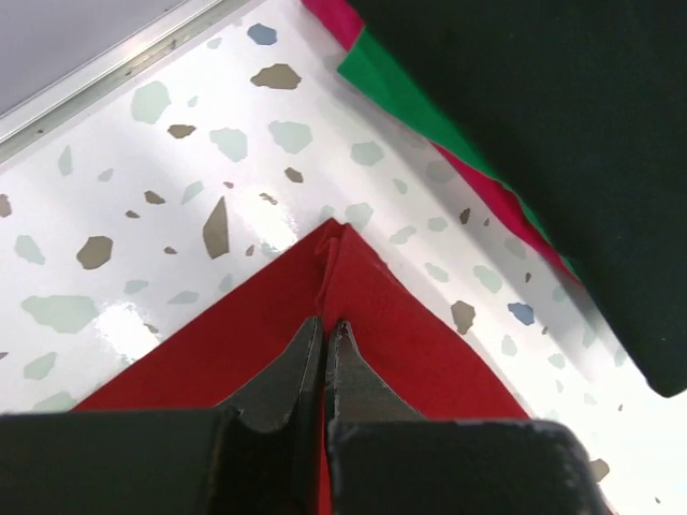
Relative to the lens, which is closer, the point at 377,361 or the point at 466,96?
the point at 466,96

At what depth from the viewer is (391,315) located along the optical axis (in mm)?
194

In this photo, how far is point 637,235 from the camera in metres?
0.174

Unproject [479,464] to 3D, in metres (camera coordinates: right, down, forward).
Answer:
(0.010, 0.015, 0.031)

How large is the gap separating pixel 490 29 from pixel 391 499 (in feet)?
0.565

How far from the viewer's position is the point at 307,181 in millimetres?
232

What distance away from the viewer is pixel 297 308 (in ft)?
0.695

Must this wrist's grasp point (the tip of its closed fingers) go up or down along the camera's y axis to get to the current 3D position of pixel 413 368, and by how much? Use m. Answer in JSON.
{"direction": "down", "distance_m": 0.027}

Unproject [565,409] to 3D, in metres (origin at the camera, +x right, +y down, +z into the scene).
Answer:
(0.131, 0.091, 0.253)

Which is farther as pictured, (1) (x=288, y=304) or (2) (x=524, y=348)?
(2) (x=524, y=348)

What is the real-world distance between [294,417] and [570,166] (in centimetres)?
15.2

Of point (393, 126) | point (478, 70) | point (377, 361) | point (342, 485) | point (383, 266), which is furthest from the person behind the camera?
point (393, 126)

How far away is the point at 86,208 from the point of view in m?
0.212

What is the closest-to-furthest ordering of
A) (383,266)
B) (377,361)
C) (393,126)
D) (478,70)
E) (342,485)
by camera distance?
(342,485) < (478,70) < (377,361) < (383,266) < (393,126)

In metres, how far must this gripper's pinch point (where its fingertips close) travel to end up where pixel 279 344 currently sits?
0.067

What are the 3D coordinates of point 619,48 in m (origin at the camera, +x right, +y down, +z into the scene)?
(0.110, -0.087, 0.169)

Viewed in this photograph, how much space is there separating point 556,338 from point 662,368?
6.4 cm

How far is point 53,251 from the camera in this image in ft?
0.683

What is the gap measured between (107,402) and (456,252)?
201 millimetres

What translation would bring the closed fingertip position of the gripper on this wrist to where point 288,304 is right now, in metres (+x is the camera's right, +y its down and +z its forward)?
(-0.023, -0.003, 0.064)

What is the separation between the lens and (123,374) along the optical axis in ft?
0.682

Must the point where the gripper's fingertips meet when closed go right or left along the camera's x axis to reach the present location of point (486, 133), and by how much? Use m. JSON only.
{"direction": "right", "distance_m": 0.064}

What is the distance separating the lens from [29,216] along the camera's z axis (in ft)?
0.679

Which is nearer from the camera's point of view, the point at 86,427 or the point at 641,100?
the point at 86,427

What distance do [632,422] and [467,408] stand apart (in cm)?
13.6

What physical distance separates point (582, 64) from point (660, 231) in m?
0.077

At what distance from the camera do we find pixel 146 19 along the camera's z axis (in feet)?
0.757
